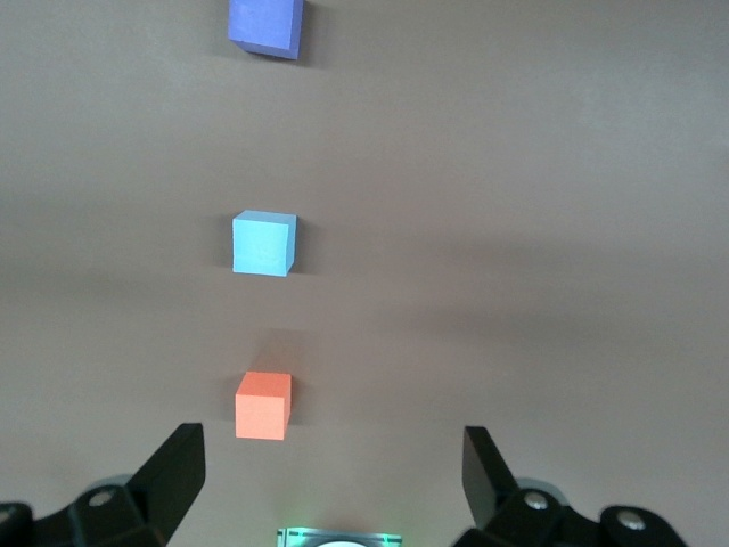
| the blue block at <264, 27> distance (gripper tips) | 0.408 metres. |
| the small matte sky-blue cube at <264, 236> distance to camera | 0.483 metres. |
| side offset the small matte sky-blue cube at <264, 236> | 0.098 metres left. |
| the orange block at <264, 392> L/R | Left. |
